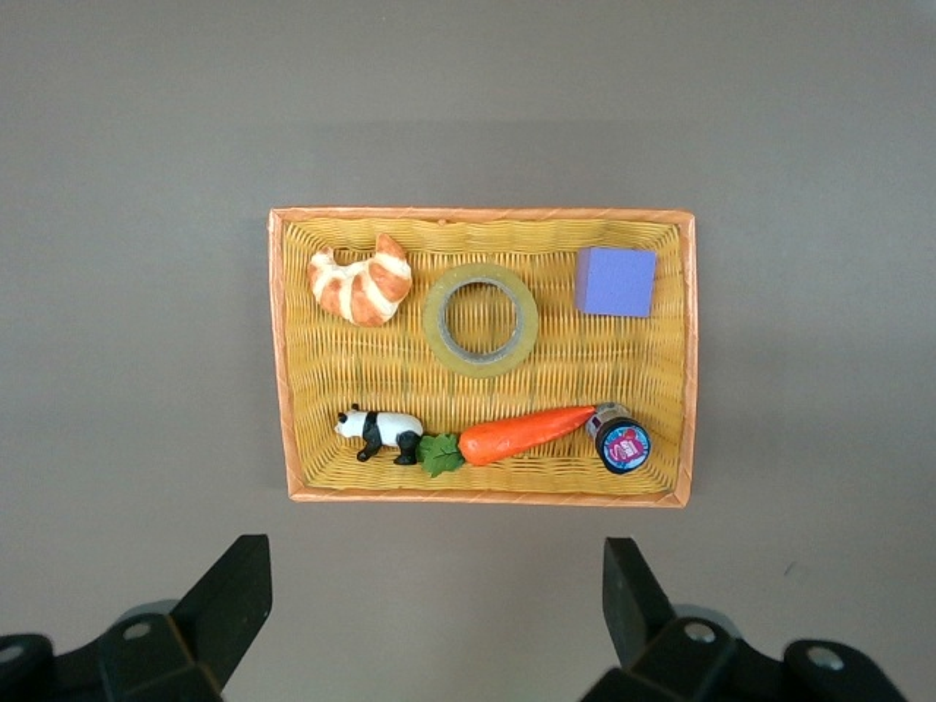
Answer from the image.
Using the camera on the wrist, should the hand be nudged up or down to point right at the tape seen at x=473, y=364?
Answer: Up
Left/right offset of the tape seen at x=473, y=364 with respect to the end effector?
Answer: 1.0 cm to the right
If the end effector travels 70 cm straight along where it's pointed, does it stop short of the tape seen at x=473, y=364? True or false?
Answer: False
